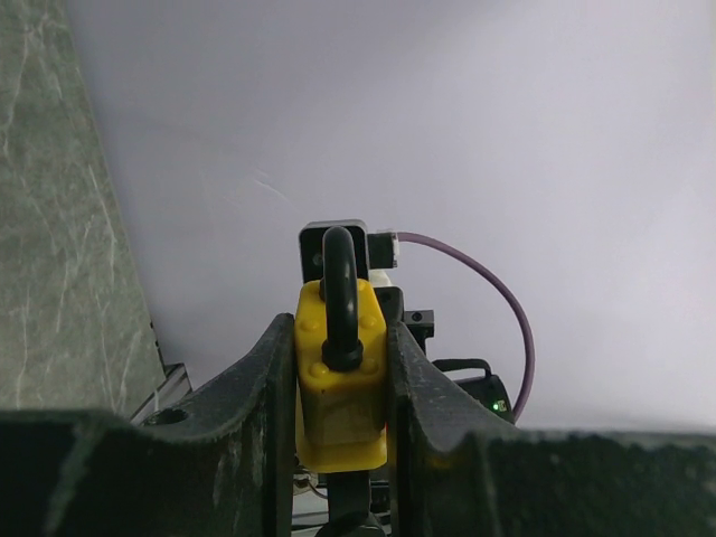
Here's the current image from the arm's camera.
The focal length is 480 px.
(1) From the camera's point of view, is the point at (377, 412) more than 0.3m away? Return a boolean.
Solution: false
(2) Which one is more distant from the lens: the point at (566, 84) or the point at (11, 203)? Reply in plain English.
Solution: I think the point at (566, 84).
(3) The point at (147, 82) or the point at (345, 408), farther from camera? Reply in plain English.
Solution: I'd go with the point at (147, 82).
